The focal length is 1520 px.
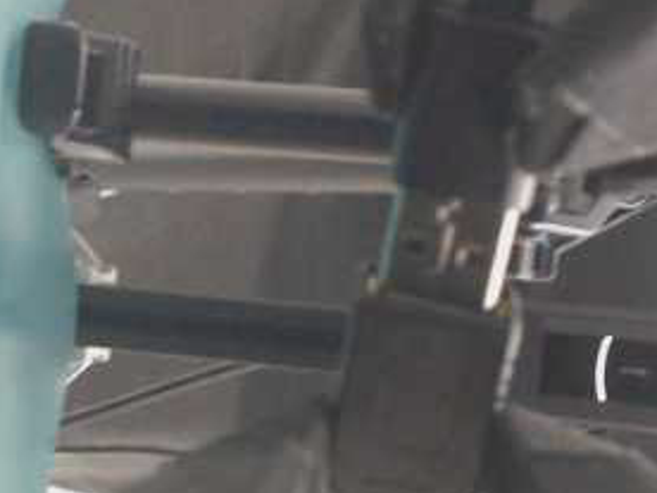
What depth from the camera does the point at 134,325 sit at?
1.600 ft

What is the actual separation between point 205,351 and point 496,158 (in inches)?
12.87

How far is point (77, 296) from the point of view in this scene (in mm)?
501

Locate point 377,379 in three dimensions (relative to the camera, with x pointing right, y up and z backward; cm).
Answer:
(0.5, -1.4, -15.8)

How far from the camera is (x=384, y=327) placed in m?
0.16

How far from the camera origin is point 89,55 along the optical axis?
493mm

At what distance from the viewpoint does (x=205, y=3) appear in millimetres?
1046

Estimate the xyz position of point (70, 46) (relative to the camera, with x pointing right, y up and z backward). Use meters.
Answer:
(-0.081, 0.062, -0.478)

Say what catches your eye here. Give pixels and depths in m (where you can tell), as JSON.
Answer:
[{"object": "socket", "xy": [422, 415], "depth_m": 0.158}, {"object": "USB", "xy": [451, 251]}]

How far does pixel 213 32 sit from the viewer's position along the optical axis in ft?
3.38

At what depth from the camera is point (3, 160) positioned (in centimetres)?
46.7

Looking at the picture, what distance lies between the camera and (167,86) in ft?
1.73
